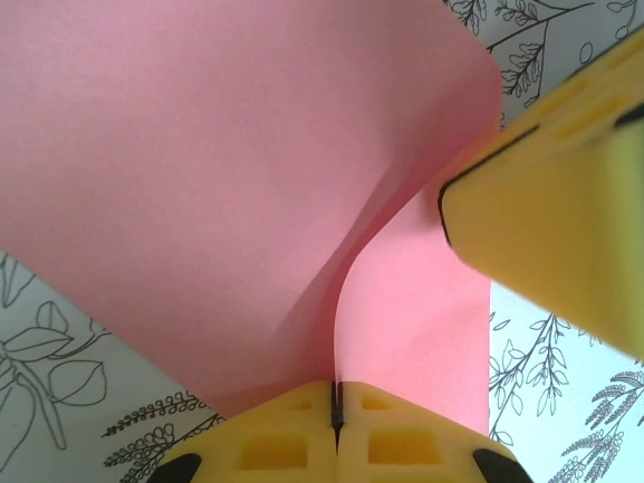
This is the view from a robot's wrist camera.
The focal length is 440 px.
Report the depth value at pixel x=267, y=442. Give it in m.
0.070 m
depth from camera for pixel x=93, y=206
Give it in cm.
7.5 cm
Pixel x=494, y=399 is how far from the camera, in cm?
11.4 cm
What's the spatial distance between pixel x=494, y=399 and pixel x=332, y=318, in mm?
56 mm
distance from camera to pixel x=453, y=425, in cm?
6.9 cm
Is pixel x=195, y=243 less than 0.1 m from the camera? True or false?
True
